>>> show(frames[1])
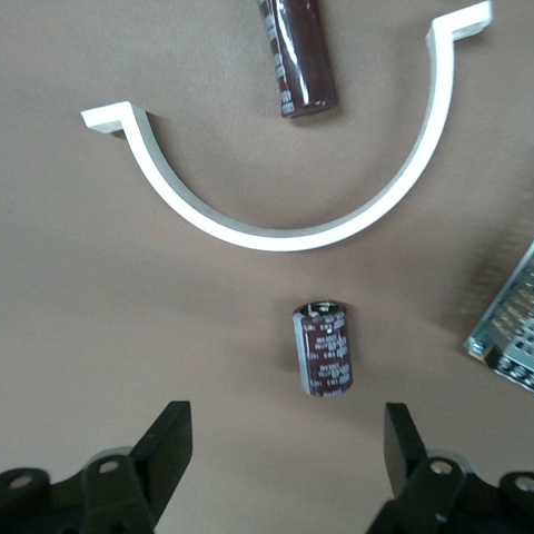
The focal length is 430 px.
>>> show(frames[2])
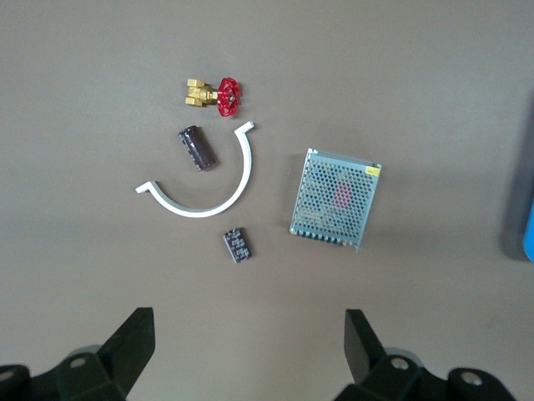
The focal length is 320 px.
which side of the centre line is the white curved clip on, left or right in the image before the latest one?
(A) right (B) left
A
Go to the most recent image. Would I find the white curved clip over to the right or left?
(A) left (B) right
A
